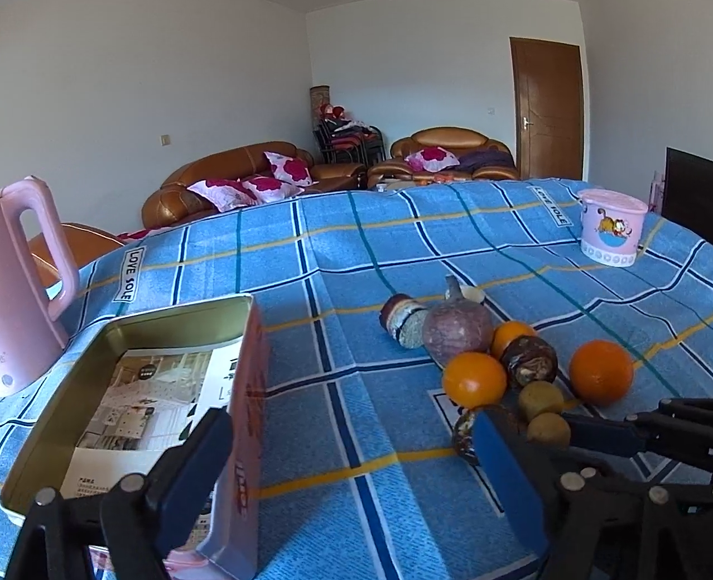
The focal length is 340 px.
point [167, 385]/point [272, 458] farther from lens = point [167, 385]
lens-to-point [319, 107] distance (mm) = 3864
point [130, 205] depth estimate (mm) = 2053
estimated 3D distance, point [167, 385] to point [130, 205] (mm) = 2470
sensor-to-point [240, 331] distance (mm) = 268
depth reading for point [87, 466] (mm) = 153
